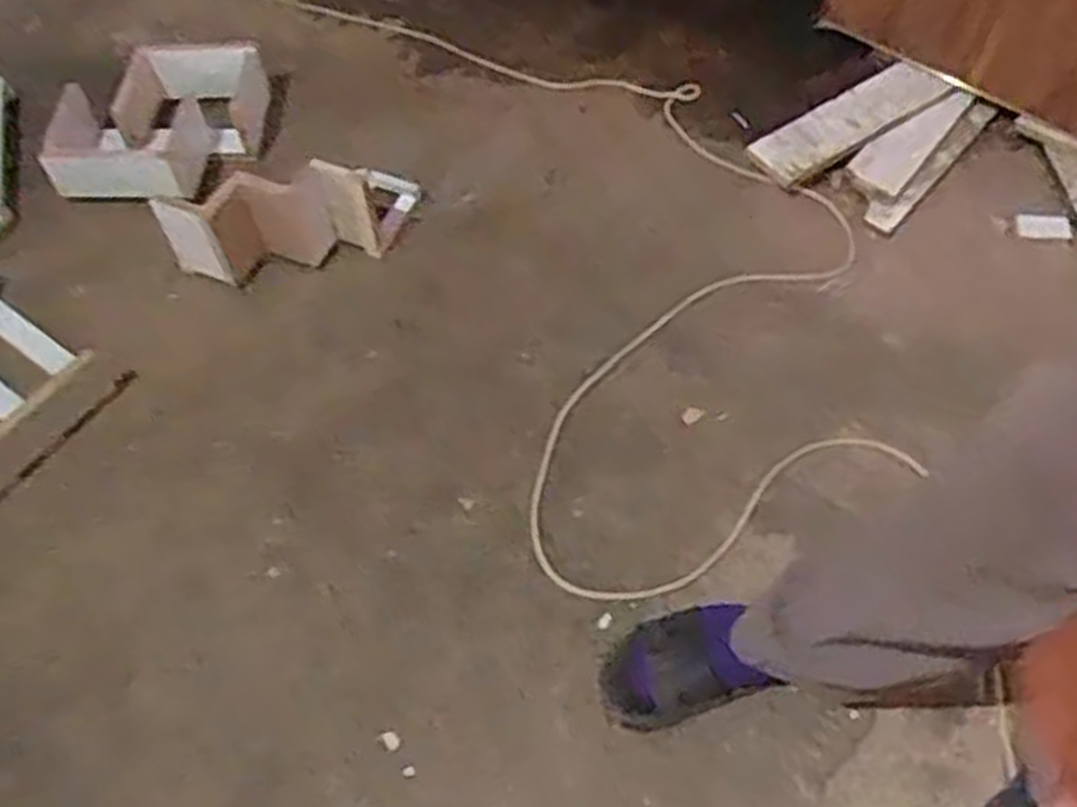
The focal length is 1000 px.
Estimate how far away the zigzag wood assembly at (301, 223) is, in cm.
149.0
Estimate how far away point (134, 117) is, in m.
1.57
